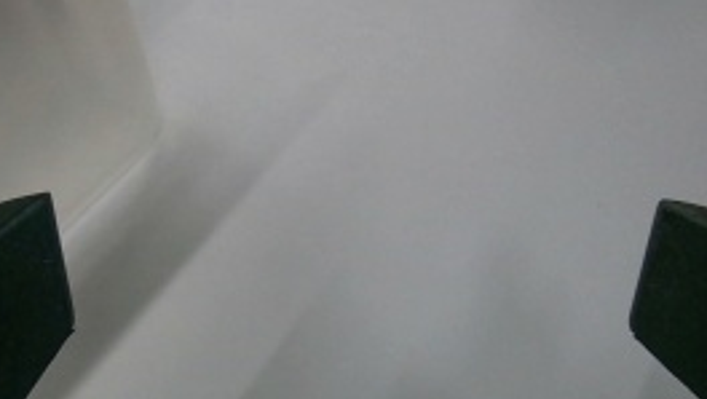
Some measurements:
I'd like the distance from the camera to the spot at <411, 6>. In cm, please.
21.8

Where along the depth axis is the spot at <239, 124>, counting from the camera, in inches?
7.4

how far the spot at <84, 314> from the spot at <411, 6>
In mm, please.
154

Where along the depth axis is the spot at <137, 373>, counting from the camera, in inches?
5.5

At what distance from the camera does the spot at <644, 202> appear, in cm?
16.0

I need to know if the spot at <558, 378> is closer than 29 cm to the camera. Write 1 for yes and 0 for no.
1

